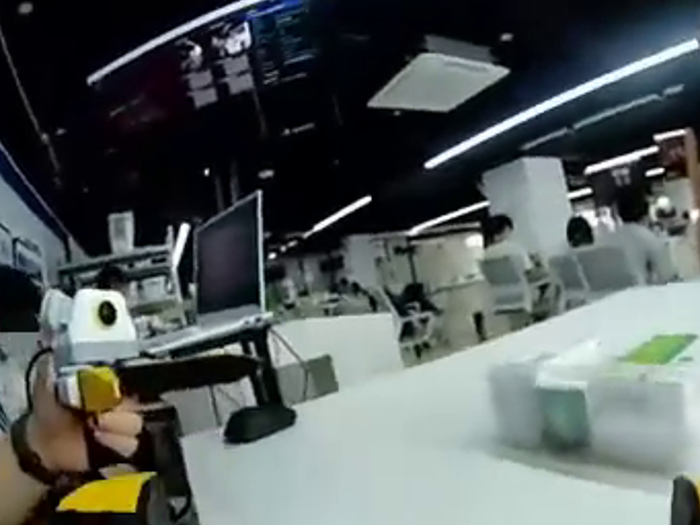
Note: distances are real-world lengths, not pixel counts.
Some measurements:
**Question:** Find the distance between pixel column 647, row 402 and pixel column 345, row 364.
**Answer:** 6.4 ft

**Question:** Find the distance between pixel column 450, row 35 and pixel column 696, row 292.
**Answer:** 9.5 ft

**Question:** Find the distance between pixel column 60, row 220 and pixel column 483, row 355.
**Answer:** 15.8 ft

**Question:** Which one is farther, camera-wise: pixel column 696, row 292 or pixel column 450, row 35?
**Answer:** Pixel column 450, row 35

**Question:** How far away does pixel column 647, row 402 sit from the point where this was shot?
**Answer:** 0.7 ft

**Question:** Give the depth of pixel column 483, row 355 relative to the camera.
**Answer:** 2.3 ft

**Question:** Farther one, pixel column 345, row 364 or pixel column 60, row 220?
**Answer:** Pixel column 60, row 220

